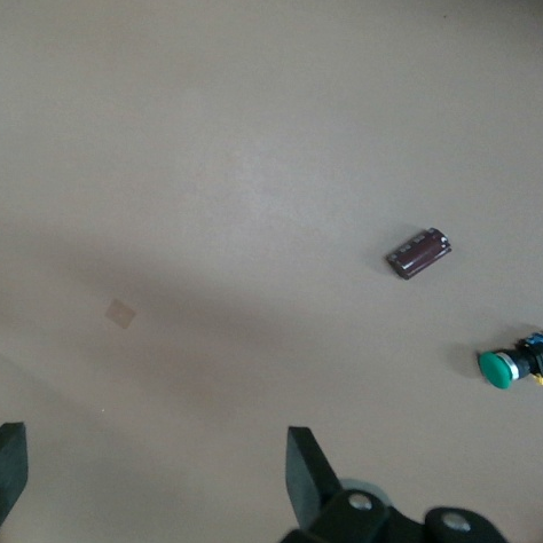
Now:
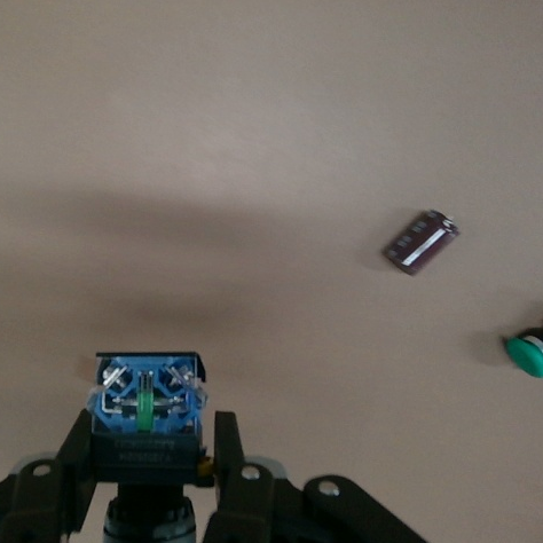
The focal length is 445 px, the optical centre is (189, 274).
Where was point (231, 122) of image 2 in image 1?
[281, 128]
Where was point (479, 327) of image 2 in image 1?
[458, 339]
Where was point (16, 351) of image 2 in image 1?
[60, 284]
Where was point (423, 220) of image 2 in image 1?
[423, 234]
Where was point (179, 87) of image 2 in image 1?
[244, 93]
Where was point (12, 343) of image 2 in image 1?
[58, 276]
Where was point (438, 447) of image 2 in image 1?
[407, 443]
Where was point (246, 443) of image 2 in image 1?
[240, 407]
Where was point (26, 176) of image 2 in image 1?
[106, 140]
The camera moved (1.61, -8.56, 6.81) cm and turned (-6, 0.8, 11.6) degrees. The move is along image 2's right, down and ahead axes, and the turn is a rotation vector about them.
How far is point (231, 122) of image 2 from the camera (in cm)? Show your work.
Match in image 1: (281, 128)
Lens distortion: small
Corrected for the turn = (281, 128) rotated by (6, -0.8, -11.6) degrees = (241, 59)
Parallax in y = 59 - 122 = -63 px
Pixels from centre = 59 - 274 = -215 px
Depth = (focal length · move down - pixels from centre · move ahead) / parallax = (445 · (-8.56) - (-215) · 6.81) / (-63) = (-3809.2 - (-1464.15)) / (-63) = -2345.05 / (-63) = 37.2 cm
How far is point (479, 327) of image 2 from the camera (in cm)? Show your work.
Match in image 1: (458, 339)
Lens distortion: small
Corrected for the turn = (458, 339) rotated by (6, -0.8, -11.6) degrees = (452, 238)
Parallax in y = 238 - 327 = -89 px
Pixels from centre = 238 - 274 = -36 px
Depth = (focal length · move down - pixels from centre · move ahead) / parallax = (445 · (-8.56) - (-36) · 6.81) / (-89) = (-3809.2 - (-245.16)) / (-89) = -3564.04 / (-89) = 40.0 cm
